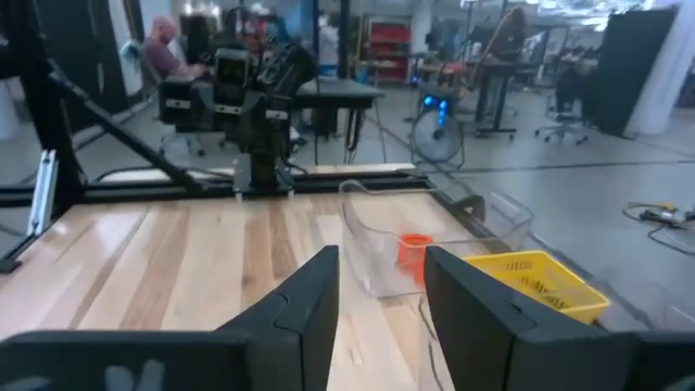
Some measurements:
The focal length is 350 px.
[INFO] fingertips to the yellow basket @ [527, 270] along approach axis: 32.2 cm
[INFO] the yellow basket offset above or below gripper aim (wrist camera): 20.8 cm down
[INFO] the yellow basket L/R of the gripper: right
